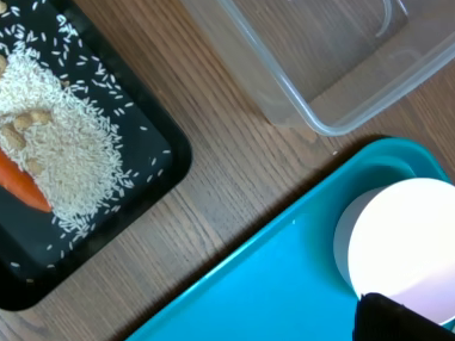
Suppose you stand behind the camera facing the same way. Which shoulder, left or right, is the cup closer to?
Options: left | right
right
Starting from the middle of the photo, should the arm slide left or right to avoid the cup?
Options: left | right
left
